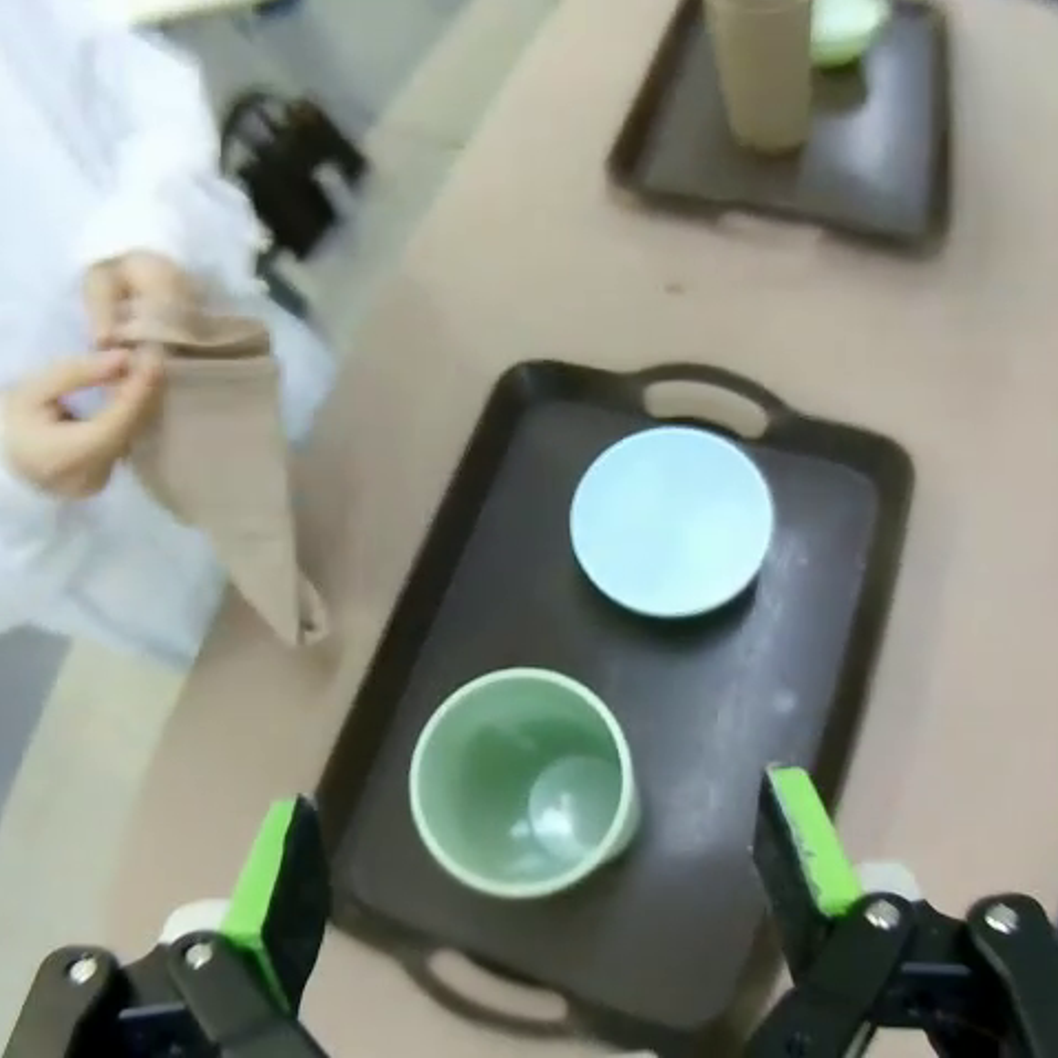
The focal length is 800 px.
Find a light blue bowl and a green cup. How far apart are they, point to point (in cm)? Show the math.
Light blue bowl: at (670, 511), depth ≈ 44.6 cm
Green cup: at (522, 794), depth ≈ 43.1 cm
Gap across the image ≈ 17.8 cm
Depth gap = 44.6 - 43.1 = 1.5 cm
Distance = √(gap across the image² + depth gap²) = √(17.8² + 1.5²) = 17.9 cm
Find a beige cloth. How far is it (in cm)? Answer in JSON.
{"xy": [213, 456], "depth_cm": 44.5}
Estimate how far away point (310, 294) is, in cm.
193.3
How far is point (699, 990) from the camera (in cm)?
38.3
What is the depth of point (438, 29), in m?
2.341
